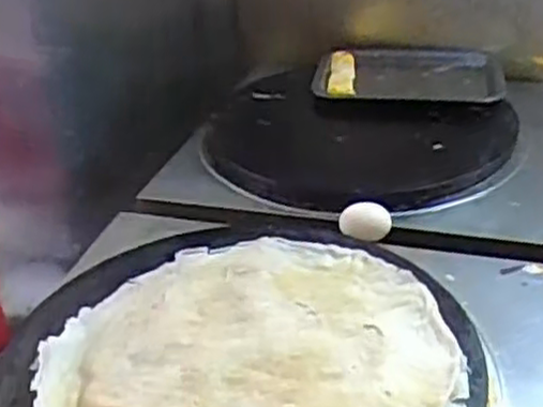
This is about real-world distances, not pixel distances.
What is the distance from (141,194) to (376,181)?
0.277 metres

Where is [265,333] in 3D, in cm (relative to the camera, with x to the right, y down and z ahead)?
(-0.5, 10.6, 66.3)

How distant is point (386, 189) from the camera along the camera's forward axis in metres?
0.881

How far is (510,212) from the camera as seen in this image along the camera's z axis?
2.889 ft

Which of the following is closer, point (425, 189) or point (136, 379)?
point (136, 379)

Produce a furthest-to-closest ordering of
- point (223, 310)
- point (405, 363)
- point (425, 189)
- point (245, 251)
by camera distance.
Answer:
point (425, 189)
point (245, 251)
point (223, 310)
point (405, 363)

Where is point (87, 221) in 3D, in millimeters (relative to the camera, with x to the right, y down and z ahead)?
(-220, 21, 988)

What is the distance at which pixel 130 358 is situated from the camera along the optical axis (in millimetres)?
663

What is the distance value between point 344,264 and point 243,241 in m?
0.113

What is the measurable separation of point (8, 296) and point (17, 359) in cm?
33.5

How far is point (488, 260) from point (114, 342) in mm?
372

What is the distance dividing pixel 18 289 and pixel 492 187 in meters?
0.572

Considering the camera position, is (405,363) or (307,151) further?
(307,151)

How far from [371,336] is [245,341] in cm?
10.2

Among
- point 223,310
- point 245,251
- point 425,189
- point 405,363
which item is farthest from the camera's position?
point 425,189

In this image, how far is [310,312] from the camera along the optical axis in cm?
68.9

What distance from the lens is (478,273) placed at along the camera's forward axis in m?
0.785

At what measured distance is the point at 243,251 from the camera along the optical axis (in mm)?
773

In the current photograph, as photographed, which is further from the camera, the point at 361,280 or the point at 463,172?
the point at 463,172

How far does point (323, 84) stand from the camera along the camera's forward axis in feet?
3.631

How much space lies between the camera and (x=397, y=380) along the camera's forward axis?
61.3 cm

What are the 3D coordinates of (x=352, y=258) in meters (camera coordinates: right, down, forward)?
(0.075, 0.051, 0.748)

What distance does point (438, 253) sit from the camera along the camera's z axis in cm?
81.4
